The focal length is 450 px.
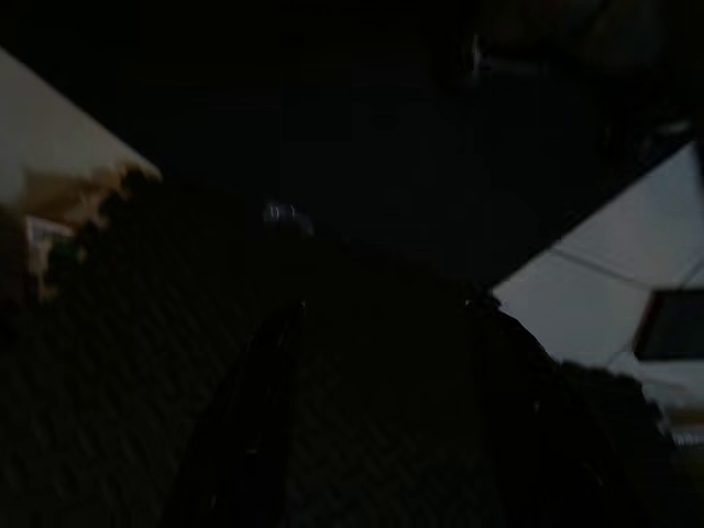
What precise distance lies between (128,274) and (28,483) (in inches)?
6.69

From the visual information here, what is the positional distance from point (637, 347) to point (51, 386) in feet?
2.41

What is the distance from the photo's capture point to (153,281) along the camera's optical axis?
397 mm

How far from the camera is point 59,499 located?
29.3 cm

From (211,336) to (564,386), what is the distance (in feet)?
1.14

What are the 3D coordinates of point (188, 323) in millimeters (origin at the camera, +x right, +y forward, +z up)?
(-146, 384, -52)

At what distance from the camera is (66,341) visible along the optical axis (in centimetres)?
34.7

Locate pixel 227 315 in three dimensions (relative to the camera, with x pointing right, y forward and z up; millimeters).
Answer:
(-117, 399, -46)

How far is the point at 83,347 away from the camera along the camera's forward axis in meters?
0.35

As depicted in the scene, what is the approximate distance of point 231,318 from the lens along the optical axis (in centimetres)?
39.8

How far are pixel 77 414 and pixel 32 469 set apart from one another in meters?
0.04

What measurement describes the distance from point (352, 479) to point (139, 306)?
0.23 metres

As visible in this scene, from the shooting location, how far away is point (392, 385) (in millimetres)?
418

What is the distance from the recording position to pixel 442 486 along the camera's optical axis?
376 millimetres

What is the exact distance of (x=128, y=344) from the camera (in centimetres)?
35.9

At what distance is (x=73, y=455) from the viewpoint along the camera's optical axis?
0.31 metres

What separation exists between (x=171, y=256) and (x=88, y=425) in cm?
15.8

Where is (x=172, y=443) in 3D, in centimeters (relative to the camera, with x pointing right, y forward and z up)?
(-13.8, 32.9, -13.3)
